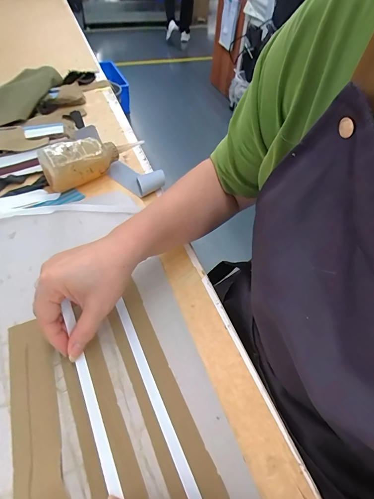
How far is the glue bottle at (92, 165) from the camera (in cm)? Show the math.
Edges: (44, 175), (142, 141)
True span ≈ 16.7 cm
Span in the image = √((142 − 44)² + (175 − 141)²) = 104 px
Focal length ≈ 300 px
Distance = focal length × true span ÷ span in the image = 300 × 16.7 ÷ 104 = 48.2 cm
